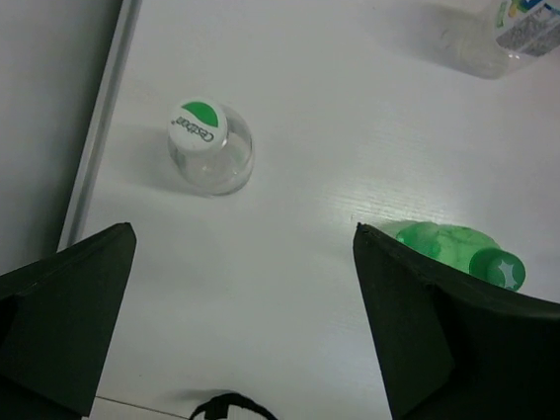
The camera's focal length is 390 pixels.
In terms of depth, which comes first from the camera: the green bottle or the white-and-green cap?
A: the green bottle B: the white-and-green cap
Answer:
B
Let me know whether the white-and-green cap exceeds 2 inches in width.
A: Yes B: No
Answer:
B
